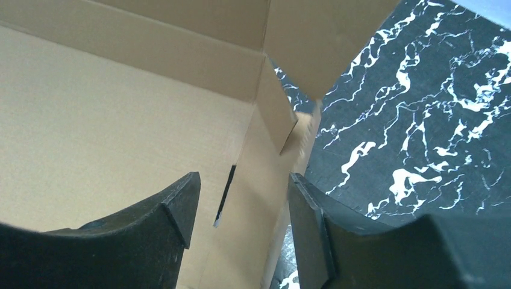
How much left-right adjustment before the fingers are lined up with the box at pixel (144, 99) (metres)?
It comes to 0.105 metres left.
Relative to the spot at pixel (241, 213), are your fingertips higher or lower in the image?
The fingertips are higher in the image.
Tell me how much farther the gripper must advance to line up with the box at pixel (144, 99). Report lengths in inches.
About 5.1 inches along the axis.
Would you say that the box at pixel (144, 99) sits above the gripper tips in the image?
Yes.
